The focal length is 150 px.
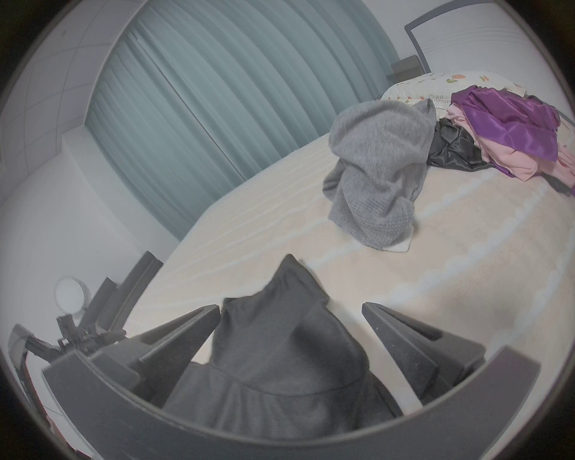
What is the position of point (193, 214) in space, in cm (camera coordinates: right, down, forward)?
(-124.2, -20.6, 187.6)

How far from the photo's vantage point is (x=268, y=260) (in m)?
0.248

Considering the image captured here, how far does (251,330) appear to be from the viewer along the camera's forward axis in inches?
6.08

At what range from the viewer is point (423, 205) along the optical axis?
0.152 meters

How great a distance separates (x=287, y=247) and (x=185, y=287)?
0.330 metres

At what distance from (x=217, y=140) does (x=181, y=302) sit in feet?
4.634

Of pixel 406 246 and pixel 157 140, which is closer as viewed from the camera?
pixel 406 246

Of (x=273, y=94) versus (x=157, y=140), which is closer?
(x=273, y=94)

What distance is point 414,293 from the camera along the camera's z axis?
10.1 cm

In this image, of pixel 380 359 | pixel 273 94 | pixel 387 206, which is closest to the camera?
pixel 380 359

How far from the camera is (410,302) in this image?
9.9cm

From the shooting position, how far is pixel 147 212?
1.804 m

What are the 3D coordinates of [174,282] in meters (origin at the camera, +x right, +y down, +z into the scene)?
(-0.384, 0.180, 0.442)

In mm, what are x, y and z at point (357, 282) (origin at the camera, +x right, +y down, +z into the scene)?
(70, 52, 141)

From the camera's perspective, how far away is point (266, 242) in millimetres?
293

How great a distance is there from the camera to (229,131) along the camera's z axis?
3.872 feet

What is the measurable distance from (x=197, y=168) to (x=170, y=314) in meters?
1.565

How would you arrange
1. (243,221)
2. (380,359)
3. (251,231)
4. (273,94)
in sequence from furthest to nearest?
1. (273,94)
2. (243,221)
3. (251,231)
4. (380,359)

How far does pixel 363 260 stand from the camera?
154 millimetres

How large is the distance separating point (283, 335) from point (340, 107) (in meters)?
1.437

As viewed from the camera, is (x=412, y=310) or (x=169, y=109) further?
(x=169, y=109)

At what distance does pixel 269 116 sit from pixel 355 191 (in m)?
1.302

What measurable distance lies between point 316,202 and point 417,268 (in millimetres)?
214
